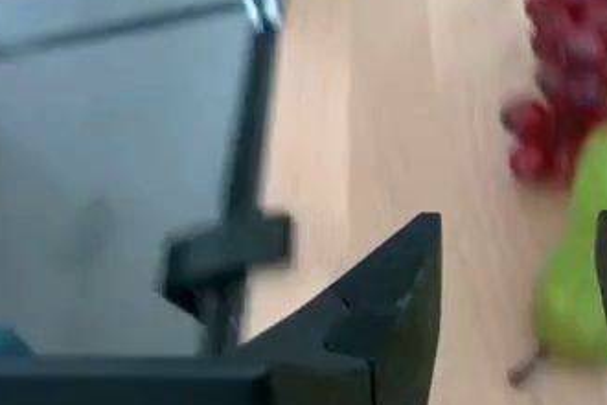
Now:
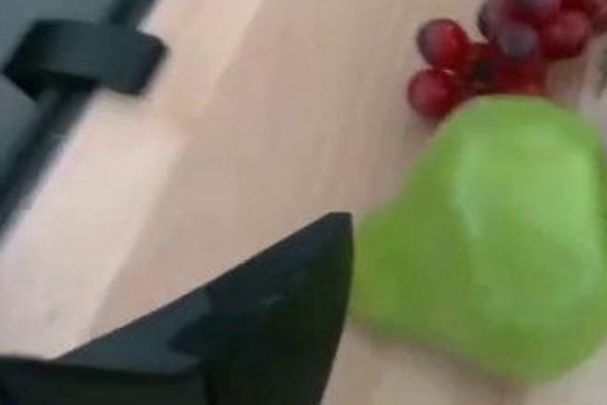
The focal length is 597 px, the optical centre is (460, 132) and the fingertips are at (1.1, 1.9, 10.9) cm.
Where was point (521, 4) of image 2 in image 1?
[578, 62]
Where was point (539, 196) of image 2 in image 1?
out of view
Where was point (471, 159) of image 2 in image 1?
out of view
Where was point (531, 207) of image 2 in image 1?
out of view
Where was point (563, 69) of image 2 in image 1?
out of view
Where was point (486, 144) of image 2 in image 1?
out of view
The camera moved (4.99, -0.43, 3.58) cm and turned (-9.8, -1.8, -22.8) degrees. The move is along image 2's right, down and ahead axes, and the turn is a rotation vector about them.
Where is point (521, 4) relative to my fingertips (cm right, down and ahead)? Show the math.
Same point in image 1: (578, 62)
Lens distortion: small
Corrected for the turn = (578, 62) rotated by (9.8, 1.8, 22.8) degrees = (640, 15)
Disparity in x = 640 - 521 = 119 px
Pixels from centre = 640 - 460 = 180 px
Depth = (focal length · move right - pixels from centre · move ahead) / disparity = (597 · 4.99 - 180 · 3.58) / 119 = (2979.03 - 644.4) / 119 = 2334.63 / 119 = 19.6 cm
Right of the camera = (x - centre x) · depth / focal length = (521 - 460) · 19.6 / 597 = 2.0 cm
Down from the camera = (y - centre y) · depth / focal length = (4 - 132) · 19.6 / 597 = -4.2 cm
Offset = (right, down, depth) - fingertips = (2.0, -4.2, 19.6) - (1.1, 1.9, 10.9) = (0.9, -6.1, 8.7) cm
Between the fingers? no
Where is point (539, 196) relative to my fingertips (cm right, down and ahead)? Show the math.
Same point in image 1: out of view, so can't triangulate
Estimated depth ≈ 14.2 cm
Right of the camera = (x - centre x) · depth / focal length = (539 - 460) · 14.2 / 597 = 1.9 cm
Down from the camera = (y - centre y) · depth / focal length = (196 - 132) · 14.2 / 597 = 1.5 cm
Offset = (right, down, depth) - fingertips = (1.9, 1.5, 14.2) - (1.1, 1.9, 10.9) = (0.8, -0.4, 3.3) cm
Between the fingers? no
